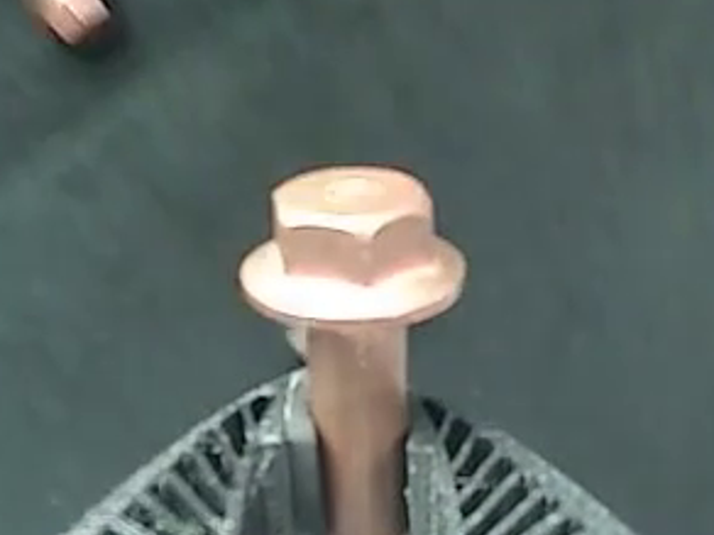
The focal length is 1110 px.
(1) Does the gap between the lens and pixel (668, 294) exceed 4.8 inches?
Solution: yes
(2) Which lies at the greater depth: the copper bolt @ (350, 257) or pixel (309, 25)?
Solution: pixel (309, 25)
(3) Relative to pixel (370, 331), how far back does pixel (157, 57) sit? [inches]
Solution: 7.2
(4) I need the actual distance from pixel (370, 331) to the copper bolt @ (350, 257), not the on-screen one. [inches]
Solution: 0.3
(5) Report the depth value at pixel (497, 135). [inches]
Solution: 11.8
(6) Find the distance between pixel (605, 472) and the camera. [inches]
Solution: 11.8
